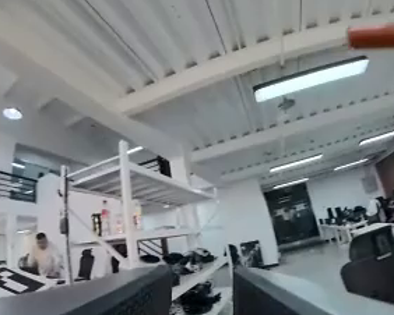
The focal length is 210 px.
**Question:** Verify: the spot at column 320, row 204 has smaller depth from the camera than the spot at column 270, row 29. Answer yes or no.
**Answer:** No

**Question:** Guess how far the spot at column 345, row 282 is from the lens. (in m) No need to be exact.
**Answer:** Around 1.0 m

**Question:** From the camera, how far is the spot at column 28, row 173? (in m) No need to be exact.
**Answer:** Around 6.0 m

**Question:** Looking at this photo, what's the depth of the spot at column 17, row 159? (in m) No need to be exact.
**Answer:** Around 5.7 m

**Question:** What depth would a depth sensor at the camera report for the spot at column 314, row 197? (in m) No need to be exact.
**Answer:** Around 5.3 m

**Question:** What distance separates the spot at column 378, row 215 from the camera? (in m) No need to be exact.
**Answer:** Around 4.3 m

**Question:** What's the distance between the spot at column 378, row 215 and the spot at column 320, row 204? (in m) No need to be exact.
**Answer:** Around 1.5 m

